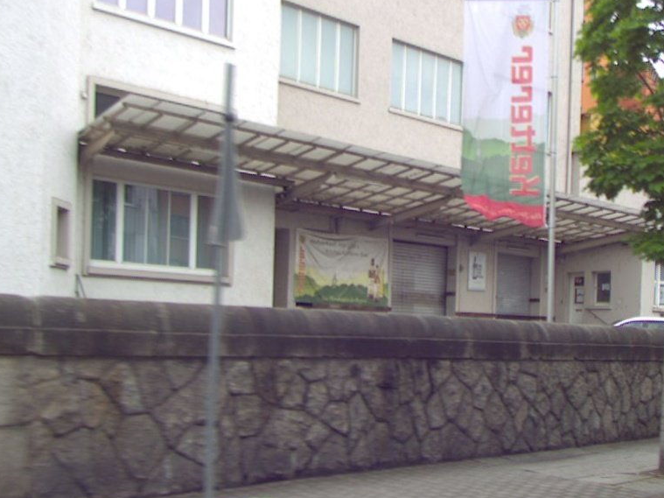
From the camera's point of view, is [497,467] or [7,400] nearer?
[7,400]

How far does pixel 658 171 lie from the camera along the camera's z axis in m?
8.78

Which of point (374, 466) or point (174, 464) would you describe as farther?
point (374, 466)

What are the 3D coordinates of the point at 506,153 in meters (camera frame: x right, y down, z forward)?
(2.44, -1.26, 12.22)

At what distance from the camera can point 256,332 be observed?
25.9ft

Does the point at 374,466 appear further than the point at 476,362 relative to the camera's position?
No

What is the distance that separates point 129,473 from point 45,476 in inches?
28.0

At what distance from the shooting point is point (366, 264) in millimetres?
25747

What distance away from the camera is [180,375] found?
7.38m

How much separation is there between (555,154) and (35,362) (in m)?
7.74

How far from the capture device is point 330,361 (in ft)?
27.7

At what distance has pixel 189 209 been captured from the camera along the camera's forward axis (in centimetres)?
2081

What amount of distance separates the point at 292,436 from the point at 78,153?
11937 mm

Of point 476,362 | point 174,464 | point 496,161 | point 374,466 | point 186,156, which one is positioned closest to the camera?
point 174,464

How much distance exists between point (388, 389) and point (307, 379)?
1.08 meters

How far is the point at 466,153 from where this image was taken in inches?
475

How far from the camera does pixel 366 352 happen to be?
8736 millimetres

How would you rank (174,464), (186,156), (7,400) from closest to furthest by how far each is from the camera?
(7,400) → (174,464) → (186,156)

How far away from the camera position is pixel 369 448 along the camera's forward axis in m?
8.74

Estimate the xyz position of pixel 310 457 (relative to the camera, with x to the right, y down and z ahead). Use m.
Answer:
(-0.21, 1.94, 8.25)

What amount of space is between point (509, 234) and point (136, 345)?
23.7m

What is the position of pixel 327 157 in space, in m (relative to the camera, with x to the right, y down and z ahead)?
(-0.08, -2.03, 20.59)

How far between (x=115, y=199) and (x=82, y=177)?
3.18ft
